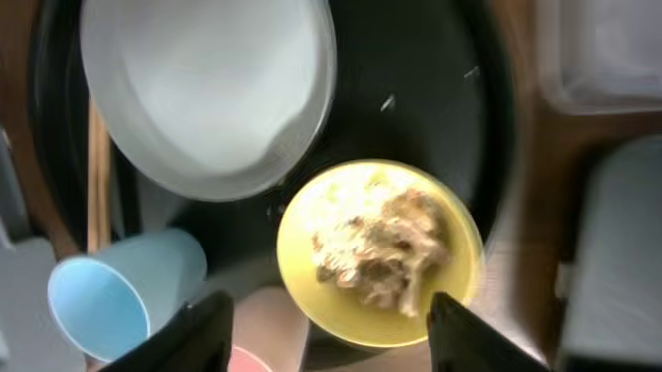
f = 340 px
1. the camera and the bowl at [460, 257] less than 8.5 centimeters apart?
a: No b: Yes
a: No
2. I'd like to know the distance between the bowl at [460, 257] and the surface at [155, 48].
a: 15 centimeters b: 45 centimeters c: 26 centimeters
c: 26 centimeters
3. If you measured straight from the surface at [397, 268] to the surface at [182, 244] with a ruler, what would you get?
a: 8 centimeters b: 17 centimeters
b: 17 centimeters
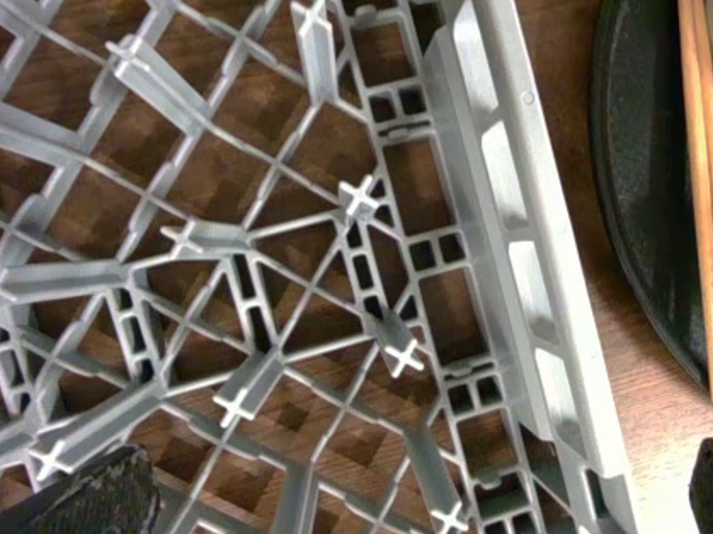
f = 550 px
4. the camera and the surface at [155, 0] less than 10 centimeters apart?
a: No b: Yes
a: No
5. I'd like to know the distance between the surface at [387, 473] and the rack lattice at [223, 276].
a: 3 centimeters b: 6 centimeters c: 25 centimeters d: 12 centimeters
d: 12 centimeters
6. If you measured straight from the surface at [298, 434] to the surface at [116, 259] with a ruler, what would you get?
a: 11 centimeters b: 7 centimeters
a: 11 centimeters
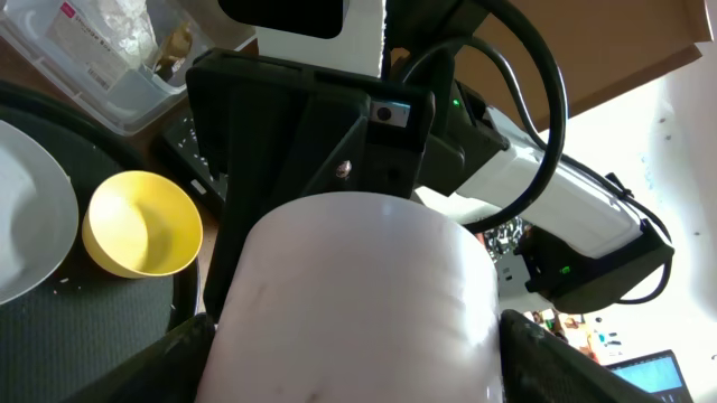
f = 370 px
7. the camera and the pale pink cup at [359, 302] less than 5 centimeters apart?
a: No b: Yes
a: No
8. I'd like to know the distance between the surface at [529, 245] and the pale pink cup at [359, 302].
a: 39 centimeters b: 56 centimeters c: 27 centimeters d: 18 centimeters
a: 39 centimeters
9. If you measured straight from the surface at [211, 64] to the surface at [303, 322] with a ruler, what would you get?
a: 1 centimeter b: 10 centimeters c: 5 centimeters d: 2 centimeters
b: 10 centimeters
